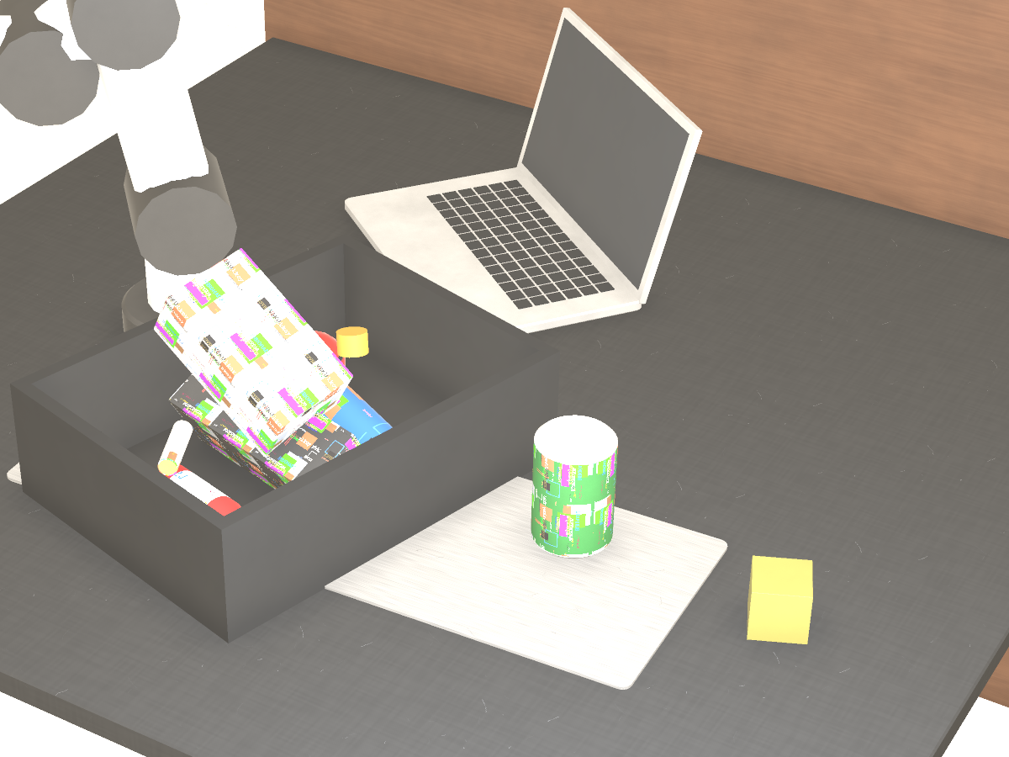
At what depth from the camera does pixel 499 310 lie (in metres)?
2.339

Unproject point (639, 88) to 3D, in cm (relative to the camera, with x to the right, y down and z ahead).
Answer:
(14.3, -30.7, 237.2)

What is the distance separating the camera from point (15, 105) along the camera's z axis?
2.132 metres

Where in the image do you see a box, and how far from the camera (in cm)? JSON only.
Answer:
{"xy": [251, 351], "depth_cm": 198.3}

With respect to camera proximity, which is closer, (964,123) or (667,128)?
(667,128)

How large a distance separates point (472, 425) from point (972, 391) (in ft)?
1.802

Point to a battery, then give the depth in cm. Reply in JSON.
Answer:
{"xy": [175, 447], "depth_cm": 202.9}

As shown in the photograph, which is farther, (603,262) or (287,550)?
(603,262)

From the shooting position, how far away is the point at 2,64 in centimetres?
210.6

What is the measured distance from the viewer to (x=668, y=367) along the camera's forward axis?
2.277 m

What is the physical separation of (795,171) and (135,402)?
0.890m

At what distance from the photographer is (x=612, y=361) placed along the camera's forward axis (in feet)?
7.492

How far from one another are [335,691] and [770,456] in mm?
527

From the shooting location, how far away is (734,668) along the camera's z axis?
6.187ft

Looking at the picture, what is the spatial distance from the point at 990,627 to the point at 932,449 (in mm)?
269

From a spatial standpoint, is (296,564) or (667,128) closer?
(296,564)

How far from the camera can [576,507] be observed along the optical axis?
77.44 inches

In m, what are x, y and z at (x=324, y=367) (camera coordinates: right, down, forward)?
(-0.160, -0.010, 1.999)

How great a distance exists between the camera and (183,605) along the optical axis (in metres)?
1.931
